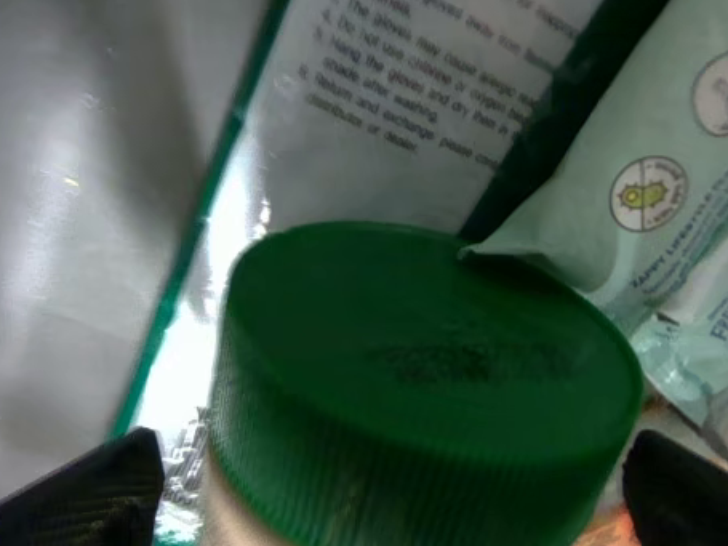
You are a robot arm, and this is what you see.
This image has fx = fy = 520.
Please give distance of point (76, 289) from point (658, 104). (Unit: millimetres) 125 mm.
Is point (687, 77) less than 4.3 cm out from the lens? Nope.
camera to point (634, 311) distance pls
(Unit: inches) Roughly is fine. 4 in.
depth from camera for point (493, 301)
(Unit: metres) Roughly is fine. 0.09 m.
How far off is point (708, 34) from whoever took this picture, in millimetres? 78 mm.
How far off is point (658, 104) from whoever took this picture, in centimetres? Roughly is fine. 8 cm.
